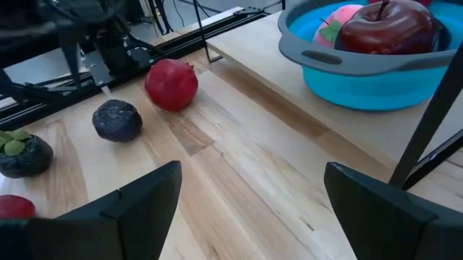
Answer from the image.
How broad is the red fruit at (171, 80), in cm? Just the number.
7.4

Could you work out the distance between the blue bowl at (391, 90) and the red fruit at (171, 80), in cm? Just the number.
27.3

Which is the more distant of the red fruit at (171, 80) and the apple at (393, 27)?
red fruit

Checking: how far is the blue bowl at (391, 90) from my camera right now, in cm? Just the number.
21.0

